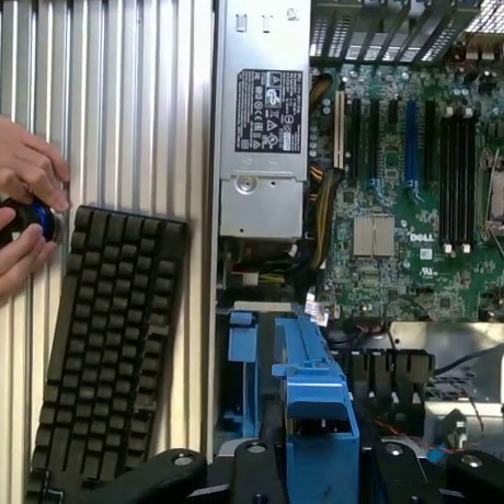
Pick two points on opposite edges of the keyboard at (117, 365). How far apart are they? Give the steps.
True size ≈ 12.1 cm
Edge pixels: (50, 354), (161, 373)
Size in the image = √((161 − 50)² + (373 − 354)²) = 113 px
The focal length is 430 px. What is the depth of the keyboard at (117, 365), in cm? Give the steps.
Distance from the camera = focal length × true size ÷ size in the image = 430 × 12.1 ÷ 113 = 46.0 cm
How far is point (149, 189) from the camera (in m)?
0.492
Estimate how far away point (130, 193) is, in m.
0.492
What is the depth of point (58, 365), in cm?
45.7
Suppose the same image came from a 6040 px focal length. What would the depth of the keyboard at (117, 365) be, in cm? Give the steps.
Distance from the camera = focal length × true size ÷ size in the image = 6040 × 12.1 ÷ 113 = 646.8 cm
